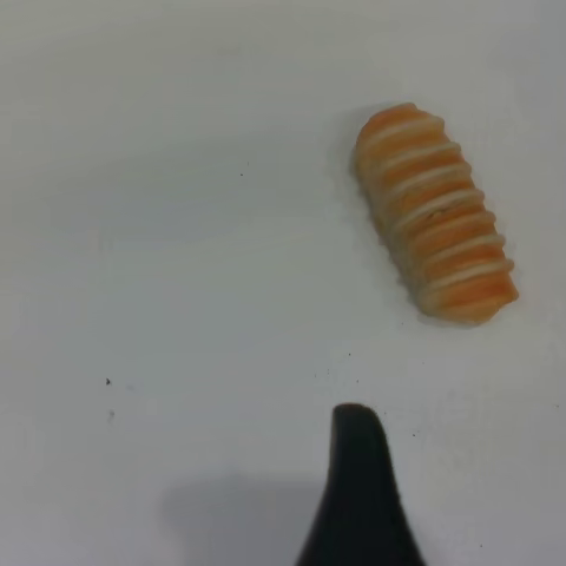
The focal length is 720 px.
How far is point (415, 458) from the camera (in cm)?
43.3
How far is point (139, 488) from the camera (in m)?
0.44
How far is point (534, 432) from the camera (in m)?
0.43
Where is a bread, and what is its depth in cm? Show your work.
Location: (435, 230)
Edges: (380, 111), (483, 321)
Apparent span = √((483 - 380)² + (321 - 111)²) = 234 px
Physical span ≈ 14.7 cm
Distance = focal length · physical span / apparent span = 720 · 14.7 / 234 = 45.2 cm
